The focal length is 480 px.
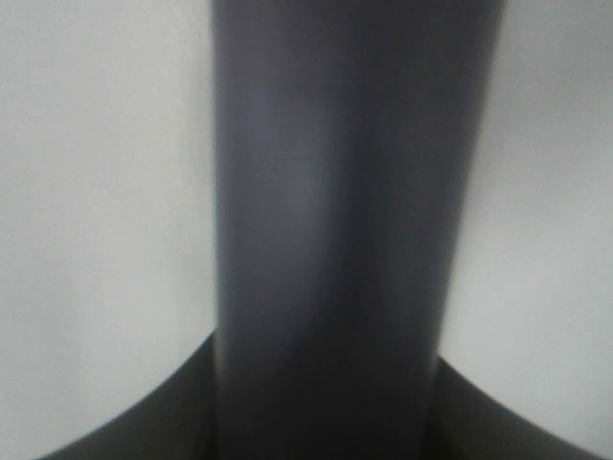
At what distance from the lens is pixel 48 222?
169 millimetres

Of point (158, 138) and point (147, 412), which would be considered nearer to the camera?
point (147, 412)

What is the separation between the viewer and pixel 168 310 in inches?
7.33

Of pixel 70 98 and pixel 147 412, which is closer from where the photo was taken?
pixel 147 412

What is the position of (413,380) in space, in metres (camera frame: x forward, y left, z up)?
(0.082, -0.018, -0.029)

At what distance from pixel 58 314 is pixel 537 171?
182 mm

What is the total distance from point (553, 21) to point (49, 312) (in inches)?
7.83

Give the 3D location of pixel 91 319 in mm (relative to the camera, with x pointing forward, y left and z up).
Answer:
(191, 85, -42)

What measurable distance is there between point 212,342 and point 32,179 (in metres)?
0.104

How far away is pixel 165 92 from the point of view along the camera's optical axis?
0.144 metres

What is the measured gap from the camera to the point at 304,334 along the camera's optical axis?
79 millimetres

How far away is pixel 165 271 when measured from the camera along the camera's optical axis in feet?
0.580

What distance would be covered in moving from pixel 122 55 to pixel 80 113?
0.024 meters

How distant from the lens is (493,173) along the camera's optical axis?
0.151 meters

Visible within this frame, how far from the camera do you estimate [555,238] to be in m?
0.161

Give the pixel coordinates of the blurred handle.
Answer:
(345, 220)

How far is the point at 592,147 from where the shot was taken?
0.145m
